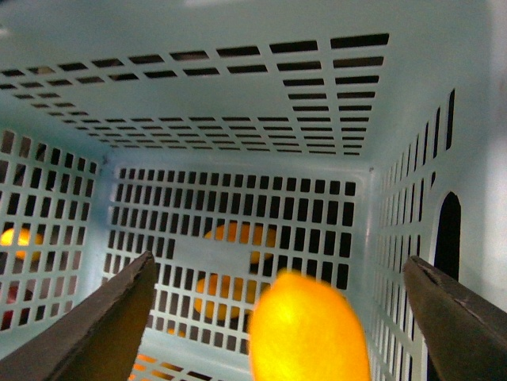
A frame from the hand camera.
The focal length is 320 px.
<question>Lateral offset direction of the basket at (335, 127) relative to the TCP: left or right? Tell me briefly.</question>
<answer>Right for the basket at (335, 127).</answer>
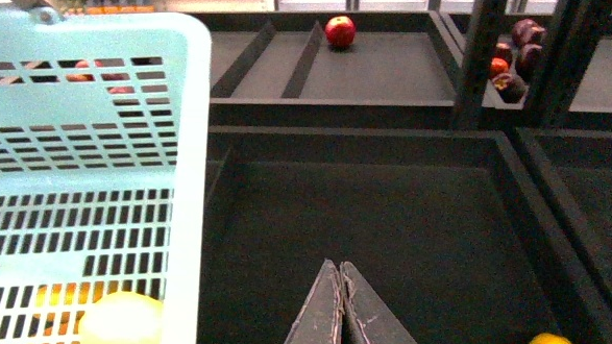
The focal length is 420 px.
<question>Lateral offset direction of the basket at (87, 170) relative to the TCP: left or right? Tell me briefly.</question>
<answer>Left for the basket at (87, 170).</answer>
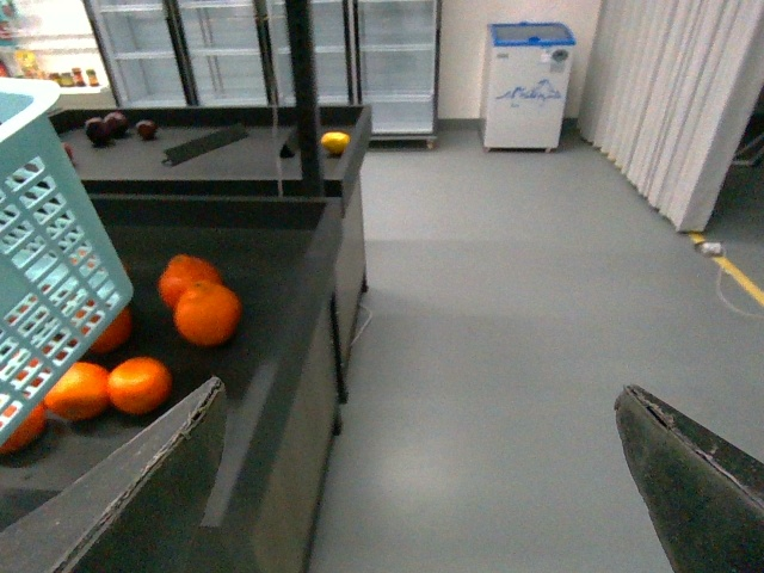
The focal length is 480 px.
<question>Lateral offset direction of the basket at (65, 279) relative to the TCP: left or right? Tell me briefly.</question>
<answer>Left for the basket at (65, 279).</answer>
